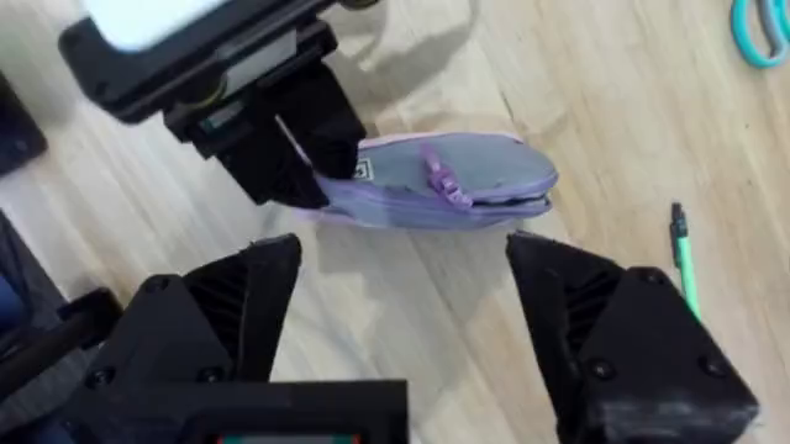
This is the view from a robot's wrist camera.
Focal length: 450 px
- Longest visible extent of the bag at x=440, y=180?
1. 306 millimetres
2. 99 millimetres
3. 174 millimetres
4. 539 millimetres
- 3.
